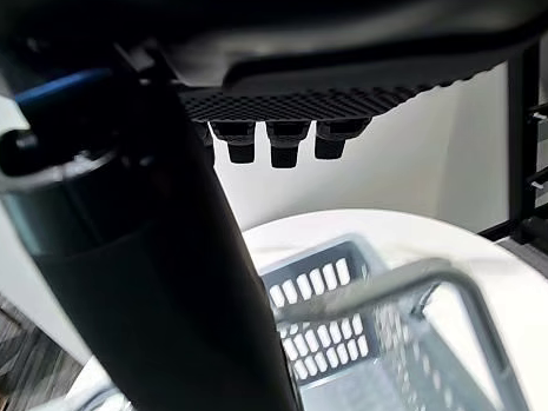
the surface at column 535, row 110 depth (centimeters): 81.4
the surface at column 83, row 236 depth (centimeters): 4.5
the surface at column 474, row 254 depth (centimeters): 55.0
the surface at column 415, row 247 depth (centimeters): 60.9
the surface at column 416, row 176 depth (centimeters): 83.5
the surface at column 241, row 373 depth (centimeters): 5.9
